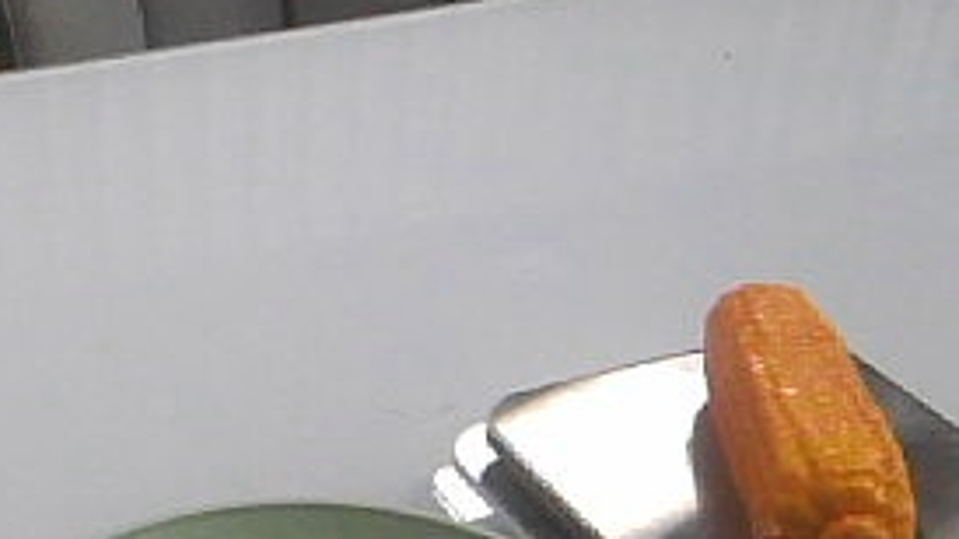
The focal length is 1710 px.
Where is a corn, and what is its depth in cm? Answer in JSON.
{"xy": [817, 467], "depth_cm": 45.4}
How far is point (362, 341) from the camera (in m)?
0.67
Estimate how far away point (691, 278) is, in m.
0.71
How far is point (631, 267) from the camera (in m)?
0.72
